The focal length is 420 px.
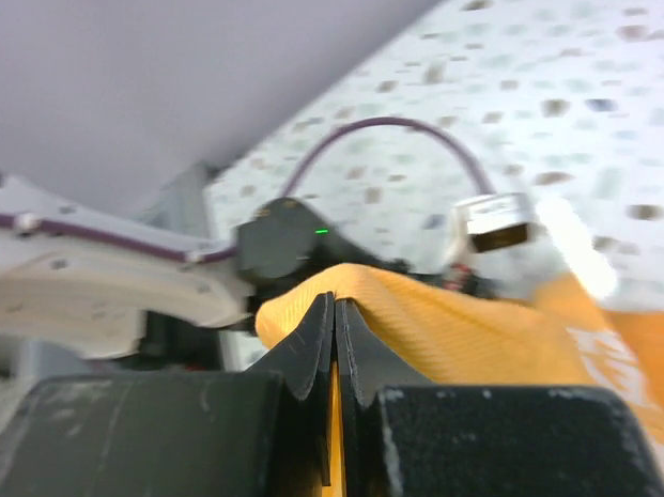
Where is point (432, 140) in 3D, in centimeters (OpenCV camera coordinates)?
(11.2, -12.0, 46.8)

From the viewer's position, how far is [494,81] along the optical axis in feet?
1.455

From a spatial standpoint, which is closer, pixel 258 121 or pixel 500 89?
pixel 500 89

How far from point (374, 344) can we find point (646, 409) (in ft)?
0.900

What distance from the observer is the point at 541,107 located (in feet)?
1.337

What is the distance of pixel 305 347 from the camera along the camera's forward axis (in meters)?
0.094

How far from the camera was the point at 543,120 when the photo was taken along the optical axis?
1.324ft

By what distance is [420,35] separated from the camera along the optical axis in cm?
51.6

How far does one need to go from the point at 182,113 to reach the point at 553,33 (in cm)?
47.2

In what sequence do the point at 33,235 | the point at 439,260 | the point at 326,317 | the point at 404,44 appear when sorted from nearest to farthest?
the point at 326,317, the point at 33,235, the point at 439,260, the point at 404,44

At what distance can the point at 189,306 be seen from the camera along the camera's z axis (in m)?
0.306

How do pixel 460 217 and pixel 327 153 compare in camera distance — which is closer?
pixel 460 217

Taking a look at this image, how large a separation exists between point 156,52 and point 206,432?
22.73 inches

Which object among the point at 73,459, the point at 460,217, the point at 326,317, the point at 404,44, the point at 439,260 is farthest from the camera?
the point at 404,44

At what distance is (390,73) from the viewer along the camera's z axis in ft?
1.725

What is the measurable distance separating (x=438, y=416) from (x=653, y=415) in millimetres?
326

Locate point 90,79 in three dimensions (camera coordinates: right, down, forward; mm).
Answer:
(-297, -208, 519)

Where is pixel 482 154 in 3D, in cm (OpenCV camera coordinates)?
(15.5, -9.7, 42.9)

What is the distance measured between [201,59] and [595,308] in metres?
0.513

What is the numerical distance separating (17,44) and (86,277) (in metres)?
0.377

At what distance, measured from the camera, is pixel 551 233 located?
372mm

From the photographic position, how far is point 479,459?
0.098ft

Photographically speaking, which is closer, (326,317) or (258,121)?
(326,317)
